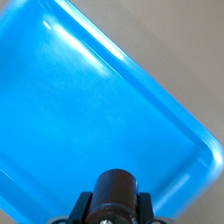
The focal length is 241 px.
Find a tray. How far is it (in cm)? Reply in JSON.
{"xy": [53, 97], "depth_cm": 33.0}
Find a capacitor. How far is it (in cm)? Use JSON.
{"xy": [113, 208], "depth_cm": 12.4}
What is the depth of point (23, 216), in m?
0.32
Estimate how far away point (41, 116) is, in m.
0.33
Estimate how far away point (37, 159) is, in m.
0.34
